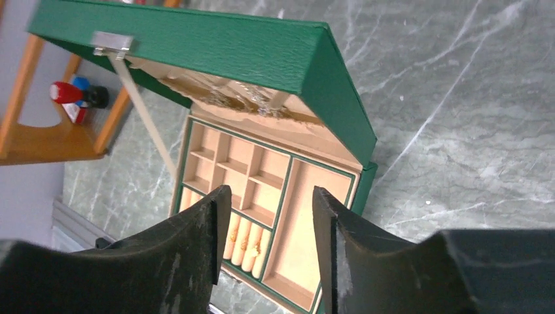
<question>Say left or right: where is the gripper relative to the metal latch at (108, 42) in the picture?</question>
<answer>Right.</answer>
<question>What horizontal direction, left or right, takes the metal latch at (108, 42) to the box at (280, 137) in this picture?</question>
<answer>Right.</answer>
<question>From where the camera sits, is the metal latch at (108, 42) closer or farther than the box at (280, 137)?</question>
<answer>Closer.</answer>
